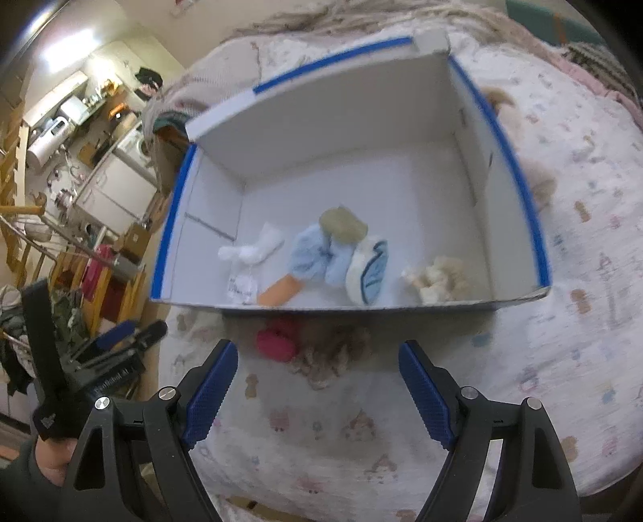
Give me the depth of the cream tuft at [436, 279]. Report lengths in m.
Answer:
0.194 meters
Next, the distance between the brown yarn tuft at [326, 361] and the blue-edged white cardboard box at [354, 100]. Report lengths in m.
Answer:
0.277 meters
Where along the depth axis is the blue-edged white cardboard box at [354, 100], counting from the camera, in m?
Answer:
0.219 meters
